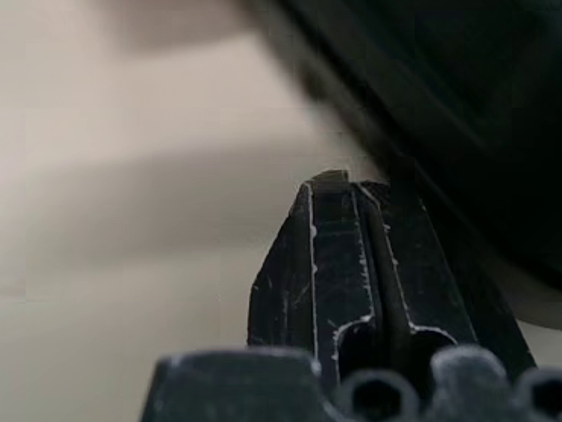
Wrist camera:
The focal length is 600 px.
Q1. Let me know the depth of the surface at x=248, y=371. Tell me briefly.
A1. Estimated at 5.3 cm.

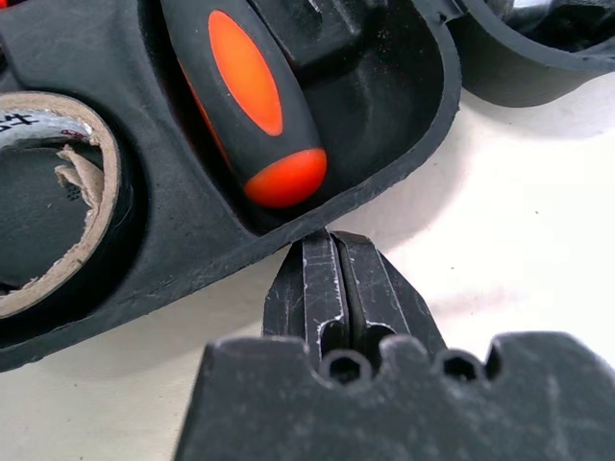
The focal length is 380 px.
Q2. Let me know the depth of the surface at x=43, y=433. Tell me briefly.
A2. Estimated at 10.3 cm.

